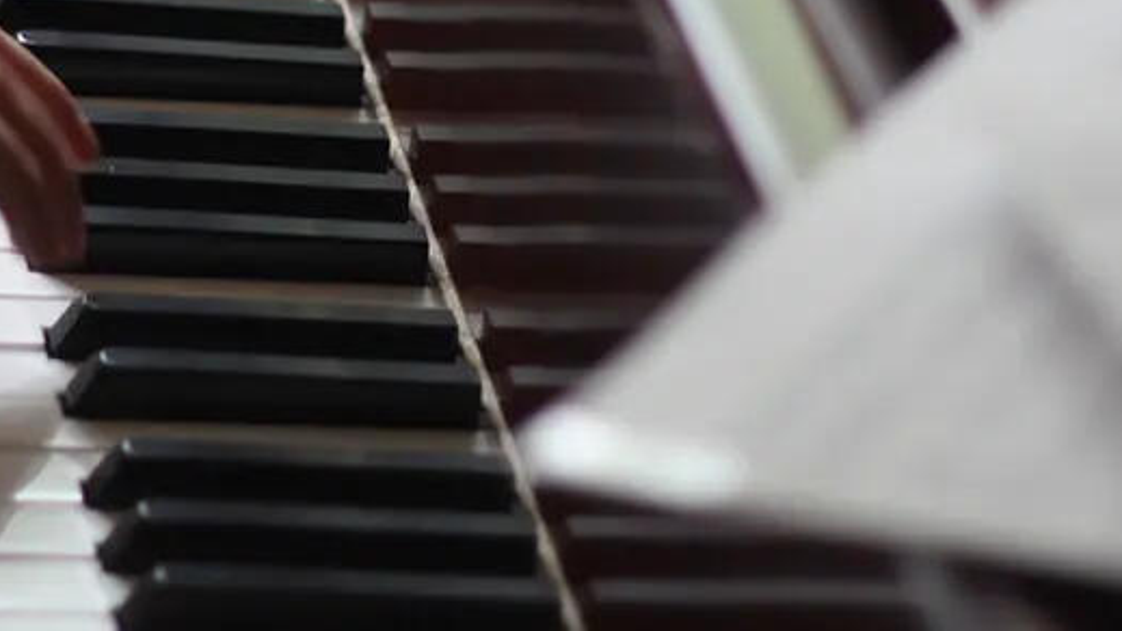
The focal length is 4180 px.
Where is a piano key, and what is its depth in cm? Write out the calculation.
Location: (299, 474)
Opposite edges: (94, 474), (515, 485)
Apparent size = √((515 − 94)² + (485 − 474)²) = 421 px
Actual size ≈ 8.6 cm
Depth = focal length × actual size / apparent size = 4180 × 8.6 / 421 = 85.4 cm
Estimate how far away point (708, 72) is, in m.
0.787
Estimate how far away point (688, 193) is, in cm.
79.8
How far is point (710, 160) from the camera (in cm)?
78.8
